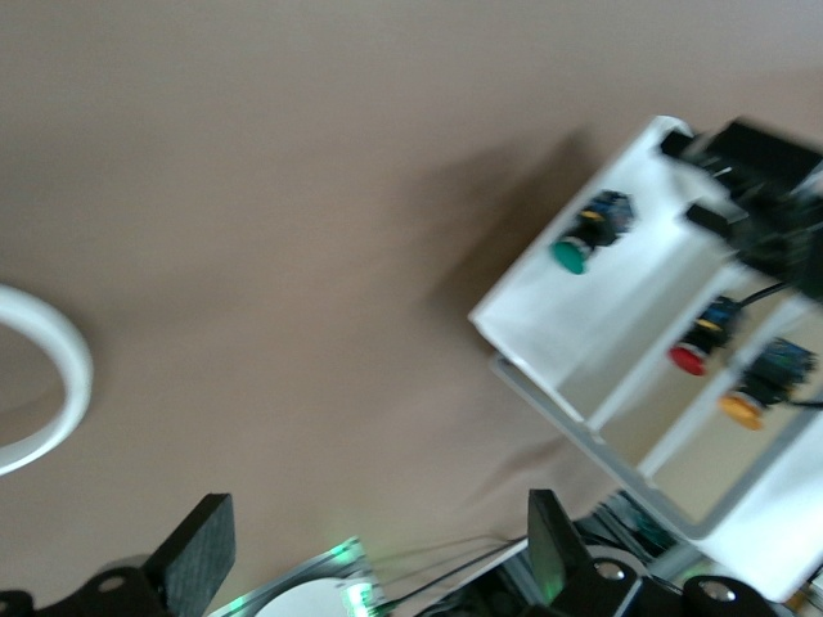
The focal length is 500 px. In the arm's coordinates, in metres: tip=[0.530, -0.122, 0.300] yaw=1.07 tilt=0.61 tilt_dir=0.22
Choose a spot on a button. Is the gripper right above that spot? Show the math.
Button: pixel (584, 234)
Where the gripper would land: (242, 219)
Error right in the image ≈ 0.285 m
Error up in the image ≈ -0.036 m
Image right, in the arm's axes = (cos(yaw), sin(yaw)) = (cos(1.07), sin(1.07)) = (0.480, 0.877)
Image up, in the arm's axes = (-sin(yaw), cos(yaw)) = (-0.877, 0.480)
Move = error right × image right + error up × image up = 0.285 × (0.480, 0.877) + (-0.036) × (-0.877, 0.480) = (0.168, 0.233) m
Target = tip + move = (0.530, -0.122) + (0.168, 0.233) = (0.698, 0.111) m
Length of the move = √(0.168² + 0.233²) = 0.287 m
Lined up (within 0.02 m)? 0.287 ≥ 0.02, so no
